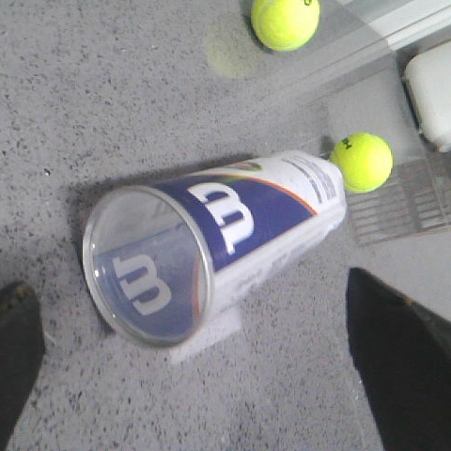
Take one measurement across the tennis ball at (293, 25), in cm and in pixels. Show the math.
True span ≈ 6.2 cm
Endpoints: (252, 25), (317, 25)
Span in the image = 317 - 252 = 65 px
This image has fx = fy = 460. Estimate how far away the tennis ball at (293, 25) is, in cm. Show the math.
Distance = focal length · true span / span in the image = 460 · 6.2 / 65 = 43.9 cm
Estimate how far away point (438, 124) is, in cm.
94.4
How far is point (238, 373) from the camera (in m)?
0.300
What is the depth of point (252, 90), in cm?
43.0
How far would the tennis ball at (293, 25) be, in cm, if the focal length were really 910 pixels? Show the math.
Distance = focal length · true span / span in the image = 910 · 6.2 / 65 = 86.8 cm
